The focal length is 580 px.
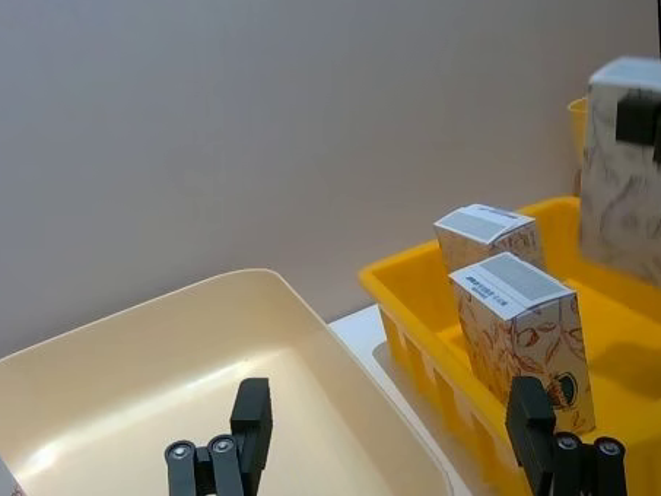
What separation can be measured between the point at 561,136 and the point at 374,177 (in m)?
0.19

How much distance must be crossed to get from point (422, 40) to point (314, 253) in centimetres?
19.6

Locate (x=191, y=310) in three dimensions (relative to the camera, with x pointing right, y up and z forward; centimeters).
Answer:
(-10.9, -4.9, 45.9)

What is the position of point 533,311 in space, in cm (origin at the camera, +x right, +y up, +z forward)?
(8.7, -2.7, 24.0)

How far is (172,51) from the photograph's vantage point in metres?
0.42

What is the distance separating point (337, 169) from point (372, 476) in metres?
0.26

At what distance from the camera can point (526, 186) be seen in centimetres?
54.4

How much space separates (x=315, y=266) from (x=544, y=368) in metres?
0.28

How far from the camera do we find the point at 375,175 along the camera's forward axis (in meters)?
0.49

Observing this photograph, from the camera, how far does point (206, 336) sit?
0.47 meters

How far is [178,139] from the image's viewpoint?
0.44 m

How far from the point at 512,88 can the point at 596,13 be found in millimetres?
107

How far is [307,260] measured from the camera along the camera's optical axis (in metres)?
0.50

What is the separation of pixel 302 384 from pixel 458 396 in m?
0.18

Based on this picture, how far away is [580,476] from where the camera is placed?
14.2 centimetres

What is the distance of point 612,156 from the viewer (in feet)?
0.87

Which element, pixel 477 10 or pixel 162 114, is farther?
pixel 477 10

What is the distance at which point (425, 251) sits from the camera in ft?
1.37

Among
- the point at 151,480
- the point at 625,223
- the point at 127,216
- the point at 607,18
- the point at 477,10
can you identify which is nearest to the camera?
the point at 625,223

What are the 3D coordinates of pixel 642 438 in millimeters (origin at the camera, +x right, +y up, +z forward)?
(114, -69, 196)

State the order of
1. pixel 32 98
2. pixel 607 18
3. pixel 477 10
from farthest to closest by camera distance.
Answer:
pixel 607 18 → pixel 477 10 → pixel 32 98

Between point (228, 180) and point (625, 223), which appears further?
point (228, 180)

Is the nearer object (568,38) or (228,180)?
(228,180)
